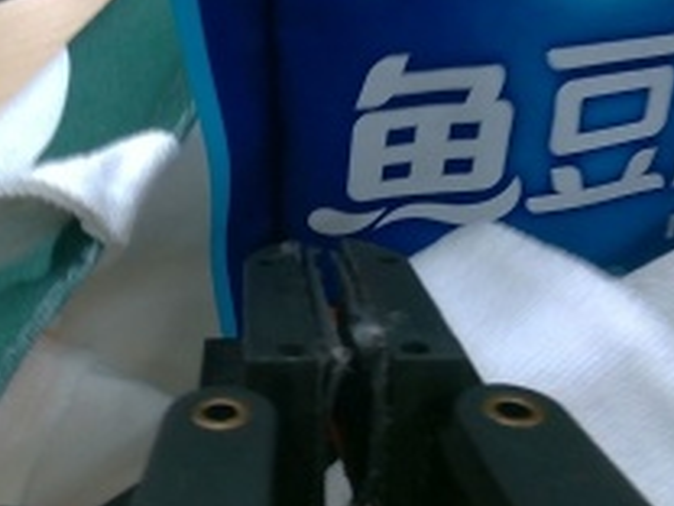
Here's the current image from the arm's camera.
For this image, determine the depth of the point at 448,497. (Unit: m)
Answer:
0.080 meters
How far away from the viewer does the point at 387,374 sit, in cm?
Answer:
7.9 centimeters
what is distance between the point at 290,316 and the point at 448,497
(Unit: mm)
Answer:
28 millimeters
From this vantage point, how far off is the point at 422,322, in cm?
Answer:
8.6 centimeters
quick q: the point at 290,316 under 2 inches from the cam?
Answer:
no
